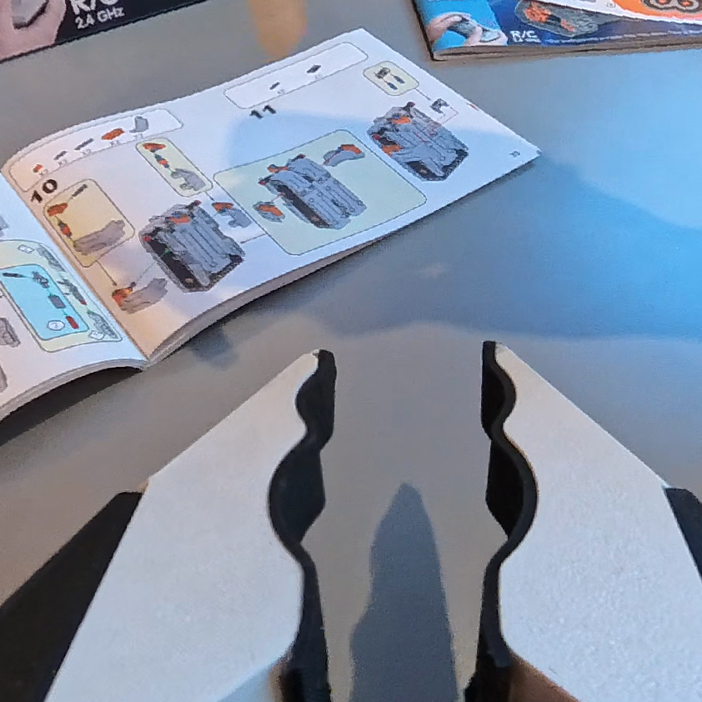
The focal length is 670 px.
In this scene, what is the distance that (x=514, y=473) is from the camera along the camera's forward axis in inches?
3.80

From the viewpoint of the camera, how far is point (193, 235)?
0.255m

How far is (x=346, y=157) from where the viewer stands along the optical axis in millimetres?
292

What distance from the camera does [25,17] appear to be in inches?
13.39

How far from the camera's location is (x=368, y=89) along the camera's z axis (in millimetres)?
322

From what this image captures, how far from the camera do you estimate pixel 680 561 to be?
0.076 meters

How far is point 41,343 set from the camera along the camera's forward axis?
0.712 feet

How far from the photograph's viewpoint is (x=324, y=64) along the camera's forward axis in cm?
33.6

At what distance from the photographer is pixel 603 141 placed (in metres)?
0.296
